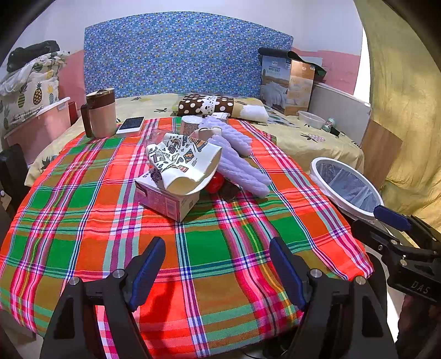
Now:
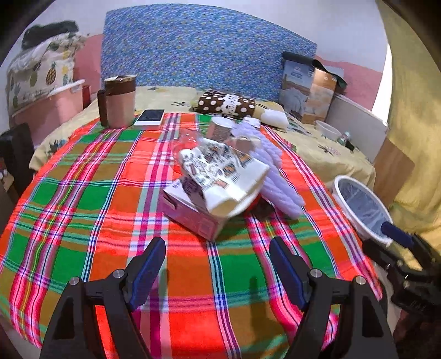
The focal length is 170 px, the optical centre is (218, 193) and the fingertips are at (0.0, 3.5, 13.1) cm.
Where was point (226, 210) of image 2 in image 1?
[184, 189]
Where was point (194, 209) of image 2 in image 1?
[159, 192]
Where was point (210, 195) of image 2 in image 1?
[167, 175]
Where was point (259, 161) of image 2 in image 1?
[213, 144]
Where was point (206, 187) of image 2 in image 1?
[163, 169]
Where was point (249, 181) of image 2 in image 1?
[204, 163]
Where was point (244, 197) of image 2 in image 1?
[203, 177]
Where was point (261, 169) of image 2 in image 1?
[215, 151]
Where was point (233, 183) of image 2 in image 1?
[192, 167]
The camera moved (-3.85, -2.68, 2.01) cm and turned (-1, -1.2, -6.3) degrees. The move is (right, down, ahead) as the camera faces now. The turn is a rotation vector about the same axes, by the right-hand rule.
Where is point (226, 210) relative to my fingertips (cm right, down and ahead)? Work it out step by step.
In image 1: (184, 189)
Lens distortion: small
Corrected for the turn = (184, 189) rotated by (1, 1.2, 6.3) degrees = (188, 183)
Parallax in x = 188 − 226 = -38 px
Pixels from centre = 188 − 218 = -30 px
Depth = (focal length × move right − pixels from centre × move ahead) / parallax = (170 × (-3.85) − (-30) × 2.01) / (-38) = (-654.5 − (-60.3)) / (-38) = -594.2 / (-38) = 15.6 cm
Right of the camera = (x − centre x) × depth / focal length = (226 − 218) × 15.6 / 170 = 0.7 cm
Down from the camera = (y − centre y) × depth / focal length = (210 − 193) × 15.6 / 170 = 1.6 cm
Offset = (right, down, depth) − fingertips = (0.7, 1.6, 15.6) − (0.0, 3.5, 13.1) = (0.7, -1.9, 2.5) cm
Would closing now pinch that exact spot? no
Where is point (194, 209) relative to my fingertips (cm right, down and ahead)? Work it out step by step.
In image 1: (159, 192)
Lens distortion: too large to triangulate
Estimated depth ≈ 16.5 cm
Right of the camera = (x − centre x) × depth / focal length = (194 − 218) × 16.5 / 170 = -2.3 cm
Down from the camera = (y − centre y) × depth / focal length = (209 − 193) × 16.5 / 170 = 1.6 cm
Offset = (right, down, depth) − fingertips = (-2.3, 1.6, 16.5) − (0.0, 3.5, 13.1) = (-2.3, -1.9, 3.4) cm
Would closing now pinch that exact spot? no
